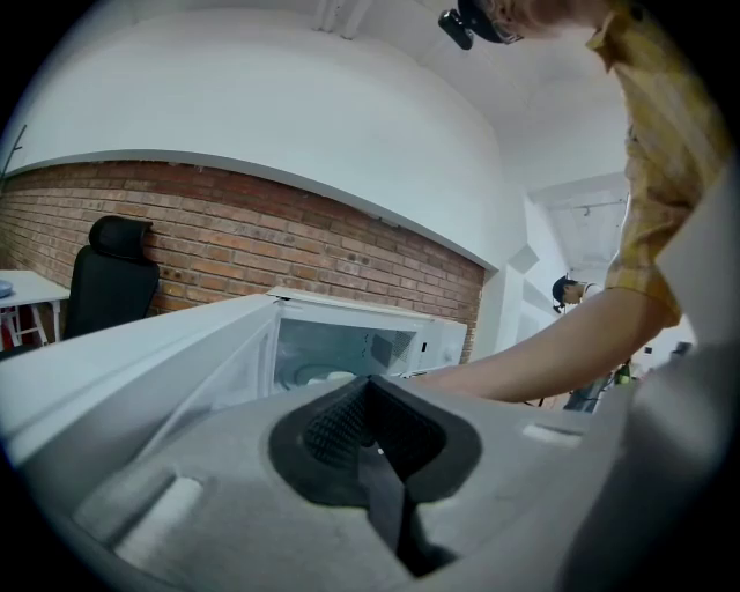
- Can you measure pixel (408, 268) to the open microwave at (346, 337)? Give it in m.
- About 0.564 m apart.
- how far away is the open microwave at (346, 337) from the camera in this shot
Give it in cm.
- The depth is 59.3 cm.
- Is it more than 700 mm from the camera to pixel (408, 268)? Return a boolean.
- true
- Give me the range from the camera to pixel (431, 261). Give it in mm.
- It's 1043 mm away.
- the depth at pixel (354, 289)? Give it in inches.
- Around 32.9 in.
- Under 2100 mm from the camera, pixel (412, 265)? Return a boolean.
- true
